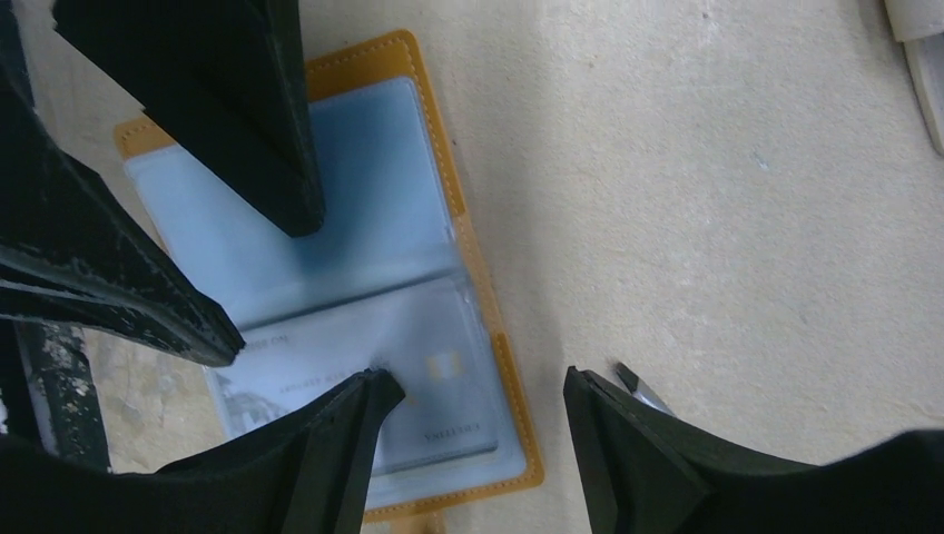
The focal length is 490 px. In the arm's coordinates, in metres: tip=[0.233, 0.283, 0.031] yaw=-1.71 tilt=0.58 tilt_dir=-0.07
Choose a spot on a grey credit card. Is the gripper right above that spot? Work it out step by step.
Grey credit card: at (407, 330)
Going straight down, the gripper lands at: (475, 357)
Error right in the image ~ -0.021 m
Error up in the image ~ 0.008 m
Image right, in the arm's axes = (cos(yaw), sin(yaw)) = (cos(-1.71), sin(-1.71)) = (-0.139, -0.990)
Image up, in the arm's axes = (-sin(yaw), cos(yaw)) = (0.990, -0.139)
Move = error right * image right + error up * image up = -0.021 * (-0.139, -0.990) + 0.008 * (0.990, -0.139) = (0.011, 0.020) m
Goal = tip + move = (0.233, 0.283) + (0.011, 0.020) = (0.244, 0.303) m
Distance to move = sqrt(0.011**2 + 0.020**2) = 0.023 m
Lined up (within 0.02 m)? 0.023 >= 0.02, so no
